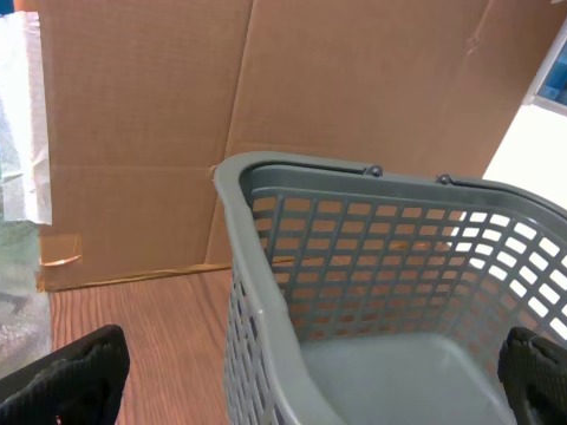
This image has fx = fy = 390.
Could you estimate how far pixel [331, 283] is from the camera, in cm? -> Roughly 43.6 cm
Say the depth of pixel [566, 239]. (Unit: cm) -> Roughly 41.6 cm
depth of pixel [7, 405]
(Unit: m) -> Roughly 0.064 m
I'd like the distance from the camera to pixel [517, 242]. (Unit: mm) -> Roughly 467 mm
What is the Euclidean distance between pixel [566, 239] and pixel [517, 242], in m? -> Roughly 0.058 m
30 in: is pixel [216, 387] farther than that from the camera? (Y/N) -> N
